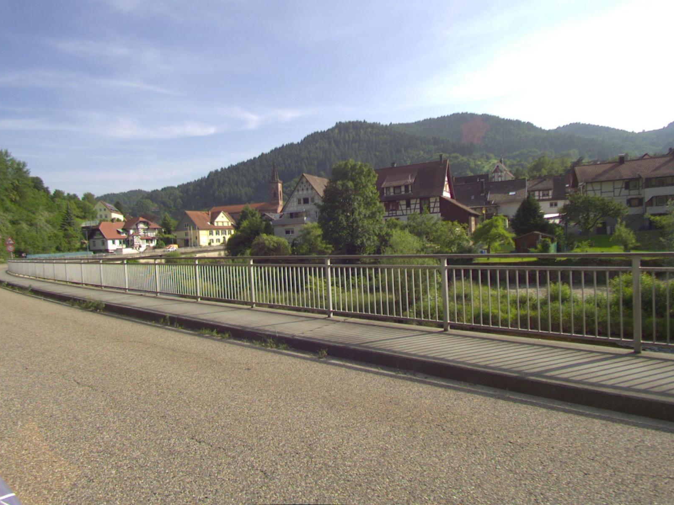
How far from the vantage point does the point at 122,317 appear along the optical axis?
10.4m

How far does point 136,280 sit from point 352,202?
35.1 metres

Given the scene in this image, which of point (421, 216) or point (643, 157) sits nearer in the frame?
point (421, 216)

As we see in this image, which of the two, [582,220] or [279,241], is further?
[582,220]

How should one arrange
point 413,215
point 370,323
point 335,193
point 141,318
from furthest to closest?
point 413,215, point 335,193, point 370,323, point 141,318

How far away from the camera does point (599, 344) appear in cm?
2764

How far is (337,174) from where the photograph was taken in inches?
1969

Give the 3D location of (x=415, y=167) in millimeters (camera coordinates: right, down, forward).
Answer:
(12985, -13749, 71085)

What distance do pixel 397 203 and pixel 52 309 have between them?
59.6 meters

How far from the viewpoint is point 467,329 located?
97.2 ft

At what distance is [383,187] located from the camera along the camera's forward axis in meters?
69.5

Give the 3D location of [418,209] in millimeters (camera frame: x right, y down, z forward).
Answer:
(12594, -6621, 67047)

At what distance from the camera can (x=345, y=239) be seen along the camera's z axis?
46.7 m

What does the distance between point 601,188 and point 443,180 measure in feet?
72.4

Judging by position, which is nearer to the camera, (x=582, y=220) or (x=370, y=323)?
(x=370, y=323)

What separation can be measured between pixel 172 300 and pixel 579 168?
71714 millimetres

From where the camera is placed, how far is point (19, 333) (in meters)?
8.51

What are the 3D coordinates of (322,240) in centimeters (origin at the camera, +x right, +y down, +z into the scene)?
(-168, -135, 4864)

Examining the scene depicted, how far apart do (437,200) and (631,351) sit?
41.1 meters

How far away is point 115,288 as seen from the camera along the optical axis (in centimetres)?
1494

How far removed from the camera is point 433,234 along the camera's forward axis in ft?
186

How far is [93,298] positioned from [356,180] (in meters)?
40.3

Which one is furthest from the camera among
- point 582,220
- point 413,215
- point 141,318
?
point 582,220
